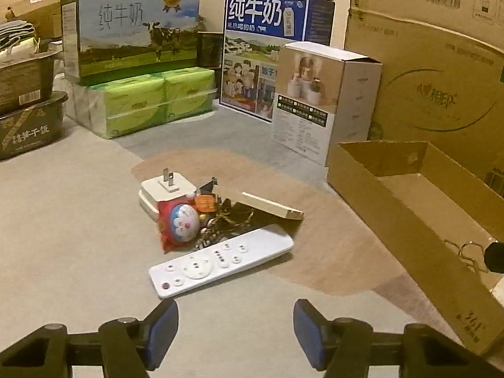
Query: quick check: the large cardboard box at pixel [468, 49] or the white remote closer to cam?
Result: The white remote
Query: Measure the white remote for me, longest side. Answer in metres.
Result: 0.145m
Query: How far apart, point to point, are the white remote at pixel [197, 268] and the beige box at pixel [326, 89]? Answer in metres.
Result: 0.343m
